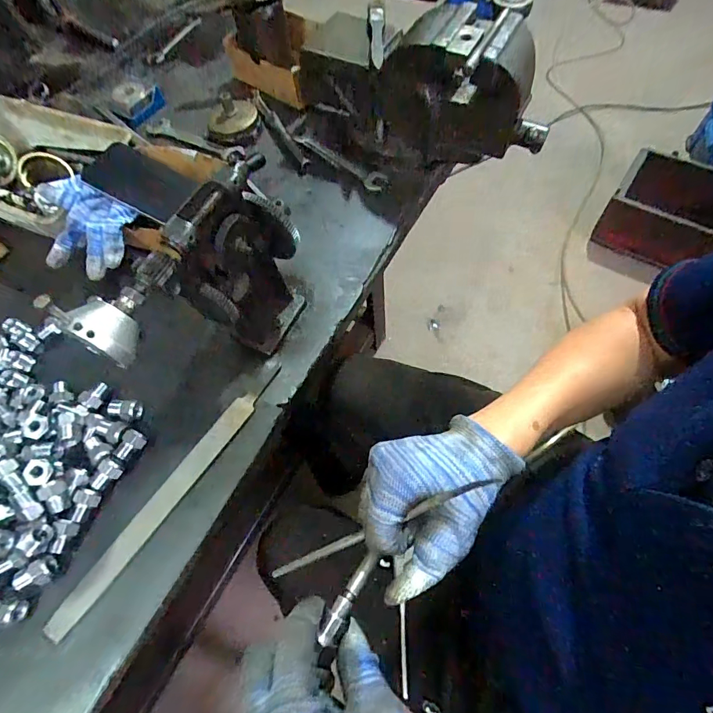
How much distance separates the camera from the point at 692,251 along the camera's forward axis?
47.44 inches

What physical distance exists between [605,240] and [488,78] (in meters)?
0.918

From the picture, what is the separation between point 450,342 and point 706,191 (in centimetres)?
86.3

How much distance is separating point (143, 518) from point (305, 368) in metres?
0.213

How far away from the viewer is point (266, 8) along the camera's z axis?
611mm

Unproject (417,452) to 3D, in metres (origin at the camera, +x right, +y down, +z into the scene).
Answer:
(0.040, 0.063, 0.278)

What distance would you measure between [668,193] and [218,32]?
122.2 centimetres

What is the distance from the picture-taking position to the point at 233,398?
453 millimetres

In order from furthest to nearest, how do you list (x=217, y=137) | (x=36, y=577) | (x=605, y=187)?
1. (x=605, y=187)
2. (x=217, y=137)
3. (x=36, y=577)

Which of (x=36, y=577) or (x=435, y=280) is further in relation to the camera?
(x=435, y=280)

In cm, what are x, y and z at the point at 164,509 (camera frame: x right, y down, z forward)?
(-18.3, 14.5, 40.2)

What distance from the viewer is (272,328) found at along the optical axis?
1.574ft

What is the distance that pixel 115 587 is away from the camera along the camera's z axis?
1.232ft

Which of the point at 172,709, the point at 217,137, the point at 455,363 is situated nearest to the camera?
the point at 217,137

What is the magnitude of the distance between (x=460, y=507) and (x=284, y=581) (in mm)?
394

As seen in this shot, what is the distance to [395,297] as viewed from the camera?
45.54 inches

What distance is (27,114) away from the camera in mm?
595

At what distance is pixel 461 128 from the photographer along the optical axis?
0.559m

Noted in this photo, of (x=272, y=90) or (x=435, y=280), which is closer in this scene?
(x=272, y=90)

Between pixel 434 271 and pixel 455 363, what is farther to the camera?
pixel 434 271

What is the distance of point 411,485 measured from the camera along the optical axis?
0.257 m

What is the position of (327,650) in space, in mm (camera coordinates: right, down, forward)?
(-17, 170, 243)

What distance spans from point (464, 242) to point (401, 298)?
1.301 ft
